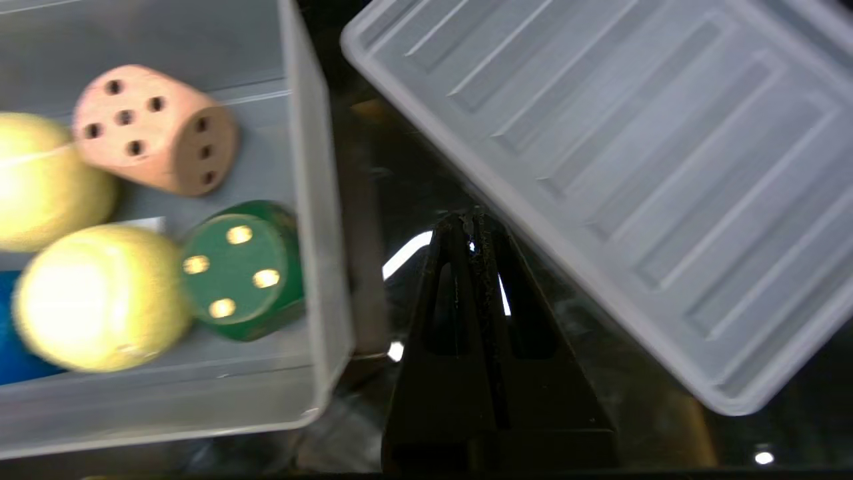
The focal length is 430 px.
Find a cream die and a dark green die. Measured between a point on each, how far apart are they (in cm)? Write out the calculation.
Cream die: at (156, 129), depth ~ 18.3 cm
Dark green die: at (243, 271), depth ~ 17.3 cm
Gap across the image ~ 7.4 cm
Depth gap = 18.3 - 17.3 = 1.0 cm
Total distance = sqrt(gap across the image**2 + depth gap**2) = sqrt(7.4**2 + 1.0**2) = 7.5 cm
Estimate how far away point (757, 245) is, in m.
0.205
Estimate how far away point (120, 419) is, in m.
0.177
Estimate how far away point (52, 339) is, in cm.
16.7
